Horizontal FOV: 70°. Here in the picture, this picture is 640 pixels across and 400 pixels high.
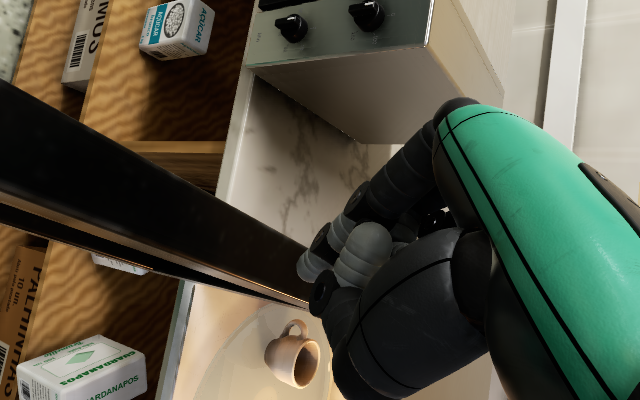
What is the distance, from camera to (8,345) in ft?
3.439

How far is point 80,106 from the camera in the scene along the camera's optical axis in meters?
1.224

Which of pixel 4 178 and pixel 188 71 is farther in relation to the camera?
pixel 188 71

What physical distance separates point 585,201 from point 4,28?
4.682 feet

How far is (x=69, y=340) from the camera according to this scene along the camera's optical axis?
0.891 metres

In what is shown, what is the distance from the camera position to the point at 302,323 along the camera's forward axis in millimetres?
586

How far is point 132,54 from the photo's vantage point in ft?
3.144

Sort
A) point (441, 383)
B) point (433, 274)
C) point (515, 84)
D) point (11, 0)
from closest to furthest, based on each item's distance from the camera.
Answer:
point (433, 274) < point (441, 383) < point (515, 84) < point (11, 0)

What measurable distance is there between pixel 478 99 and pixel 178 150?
0.443 metres

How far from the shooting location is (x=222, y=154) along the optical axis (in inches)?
25.86

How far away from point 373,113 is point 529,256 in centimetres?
59.7

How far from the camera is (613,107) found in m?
0.940

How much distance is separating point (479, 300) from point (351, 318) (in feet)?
0.132

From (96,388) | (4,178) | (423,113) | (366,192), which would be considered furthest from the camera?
(96,388)

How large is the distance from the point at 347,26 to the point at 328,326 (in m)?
0.427

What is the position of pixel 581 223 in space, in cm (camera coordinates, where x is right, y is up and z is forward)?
(4.8, -0.4, 8.3)

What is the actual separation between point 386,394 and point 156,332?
105.5cm

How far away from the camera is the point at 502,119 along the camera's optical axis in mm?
118

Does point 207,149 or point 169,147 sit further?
point 169,147

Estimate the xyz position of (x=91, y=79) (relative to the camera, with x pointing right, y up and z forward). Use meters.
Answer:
(-0.451, 0.238, 0.900)

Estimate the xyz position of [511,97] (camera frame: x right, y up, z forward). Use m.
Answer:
(0.443, 0.237, 1.056)

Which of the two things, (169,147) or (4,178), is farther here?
(169,147)

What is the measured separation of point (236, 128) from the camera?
0.615 m
